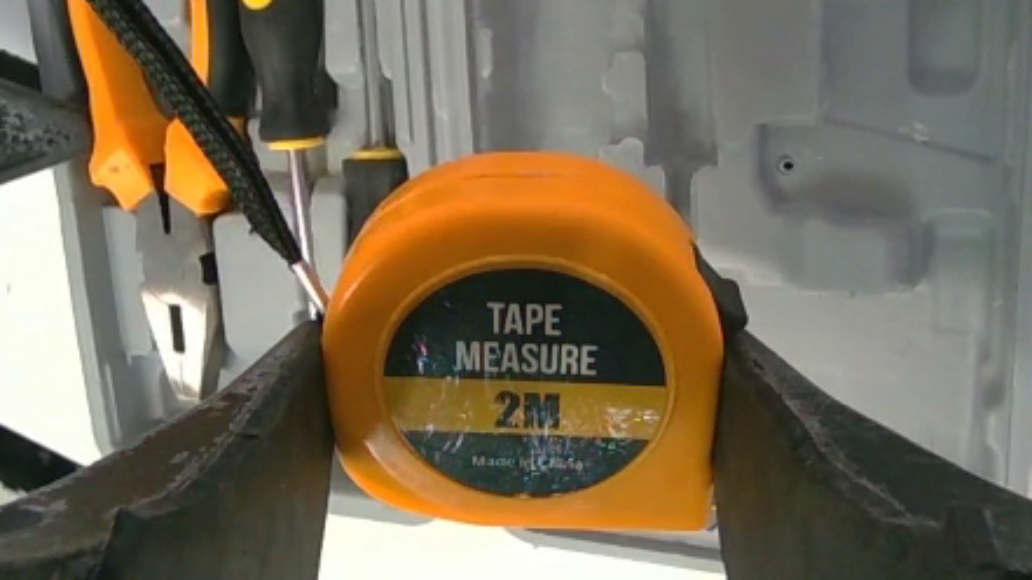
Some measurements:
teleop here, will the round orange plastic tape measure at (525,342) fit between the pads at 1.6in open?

no

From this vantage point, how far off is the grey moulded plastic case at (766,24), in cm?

That's 19.6cm.

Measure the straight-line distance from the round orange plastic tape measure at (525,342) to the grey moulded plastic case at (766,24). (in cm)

I get 10.3cm.

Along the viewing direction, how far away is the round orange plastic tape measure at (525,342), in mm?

About 130mm.

